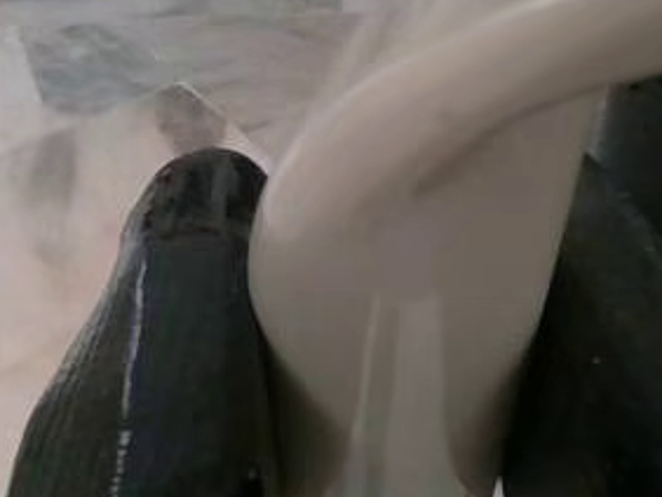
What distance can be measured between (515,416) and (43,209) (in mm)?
1049

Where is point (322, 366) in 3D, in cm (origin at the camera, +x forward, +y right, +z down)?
(6.7, -0.1, 0.8)

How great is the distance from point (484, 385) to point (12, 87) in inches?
49.08

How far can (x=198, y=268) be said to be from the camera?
0.234 ft

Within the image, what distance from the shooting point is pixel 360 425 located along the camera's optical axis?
0.233ft

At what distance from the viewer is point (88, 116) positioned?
3.872ft

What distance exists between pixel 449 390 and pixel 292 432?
1.2cm

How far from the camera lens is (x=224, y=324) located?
0.07m

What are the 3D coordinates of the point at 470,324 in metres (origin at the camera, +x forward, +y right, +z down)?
(0.065, 0.009, 0.005)

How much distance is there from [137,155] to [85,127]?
0.09 meters

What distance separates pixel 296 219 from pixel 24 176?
3.623 ft

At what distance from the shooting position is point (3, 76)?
1237 millimetres

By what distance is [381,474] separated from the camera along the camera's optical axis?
3.00 inches

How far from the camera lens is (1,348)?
93.0cm

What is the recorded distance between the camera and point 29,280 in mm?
990

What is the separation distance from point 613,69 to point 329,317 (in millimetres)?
32

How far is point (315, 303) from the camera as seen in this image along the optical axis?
64 mm

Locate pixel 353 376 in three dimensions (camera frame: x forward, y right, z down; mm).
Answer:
(67, 1, 9)
